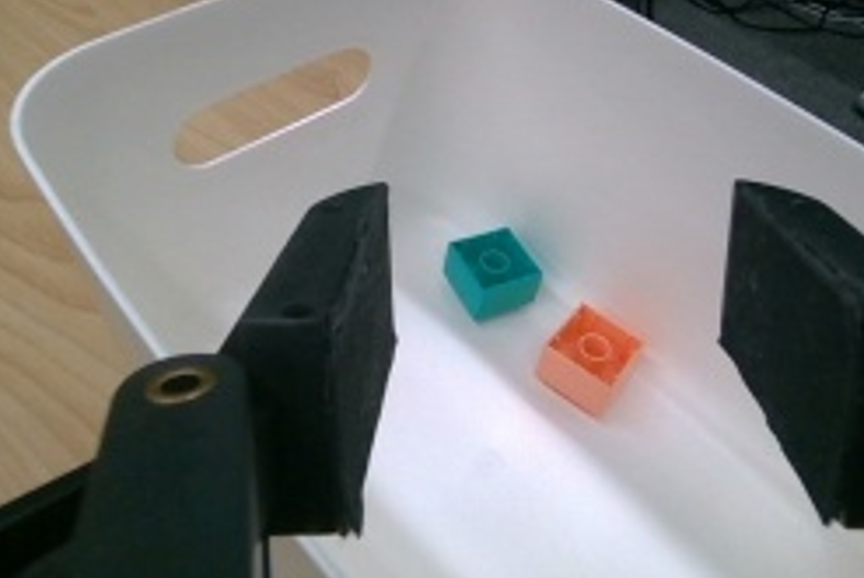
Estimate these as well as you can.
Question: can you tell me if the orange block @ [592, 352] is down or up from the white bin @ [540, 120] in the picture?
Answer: Down

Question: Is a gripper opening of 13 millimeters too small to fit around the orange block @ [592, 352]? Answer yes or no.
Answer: Yes

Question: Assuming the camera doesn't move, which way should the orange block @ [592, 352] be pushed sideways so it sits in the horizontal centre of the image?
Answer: Left

